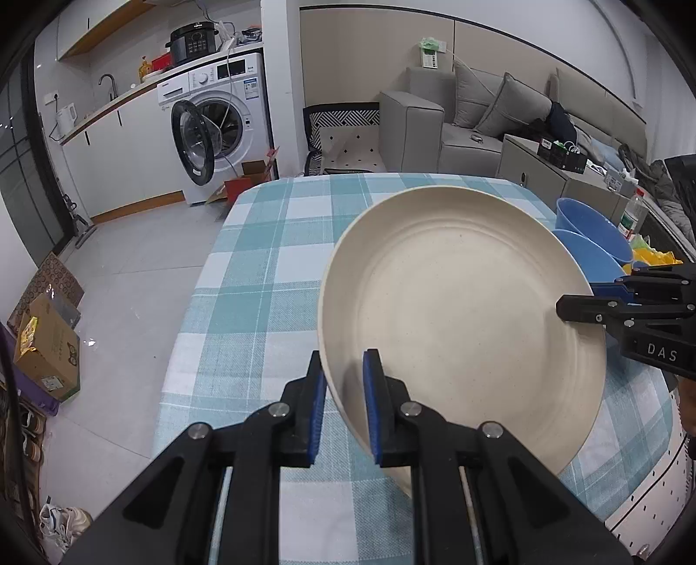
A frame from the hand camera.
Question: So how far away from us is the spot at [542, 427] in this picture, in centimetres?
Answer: 11.3

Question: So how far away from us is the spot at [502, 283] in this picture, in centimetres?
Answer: 16.3

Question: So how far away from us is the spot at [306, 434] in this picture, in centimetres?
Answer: 6.8

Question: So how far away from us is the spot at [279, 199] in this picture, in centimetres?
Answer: 47.5

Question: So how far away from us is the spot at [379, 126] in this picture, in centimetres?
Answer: 160.9

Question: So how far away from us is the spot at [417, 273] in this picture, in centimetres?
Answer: 16.1

